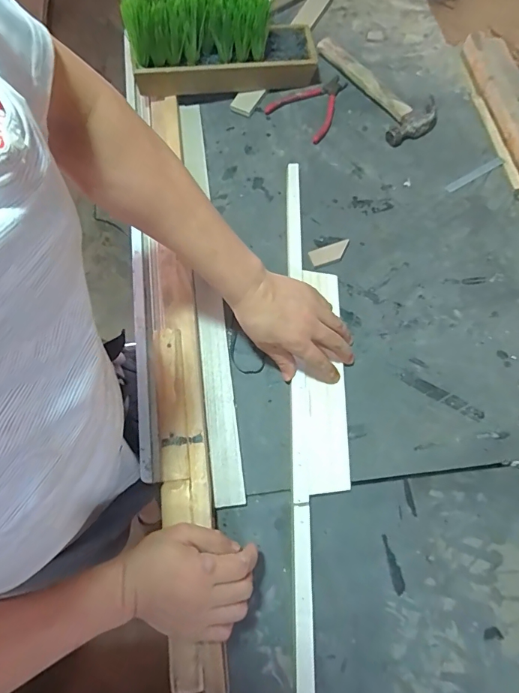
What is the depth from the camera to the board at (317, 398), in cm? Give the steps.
Opposite edges: (311, 271), (323, 494)
Physical size parallel to the image plane ≈ 29.3 cm
Apparent size = √((323 − 311)² + (494 − 271)²) = 223 px
Focal length ≈ 420 px
Distance from the camera = focal length × physical size ÷ apparent size = 420 × 29.3 ÷ 223 = 55.2 cm
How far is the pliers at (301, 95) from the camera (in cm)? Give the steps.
Opposite edges: (345, 84), (312, 140)
Physical size parallel to the image plane ≈ 11.4 cm
Apparent size = √((345 − 312)² + (140 − 84)²) = 65 px
Distance from the camera = focal length × physical size ÷ apparent size = 420 × 11.4 ÷ 65 = 73.7 cm
